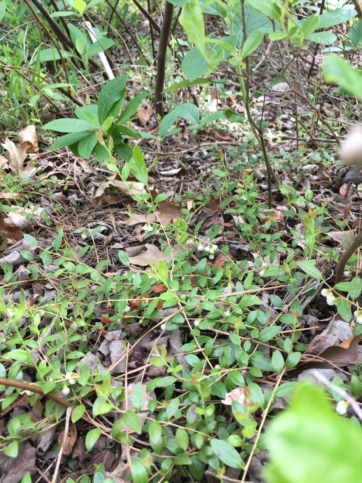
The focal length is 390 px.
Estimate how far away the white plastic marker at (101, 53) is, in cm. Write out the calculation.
Edge pixels: (86, 20), (112, 79)
Actual size across the line of sight: about 10.7 cm
Apparent size = sqrt((112 - 86)^2 + (79 - 20)^2) = 64 px
Distance from the camera = focal length * actual size / apparent size = 390 * 10.7 / 64 = 65.2 cm
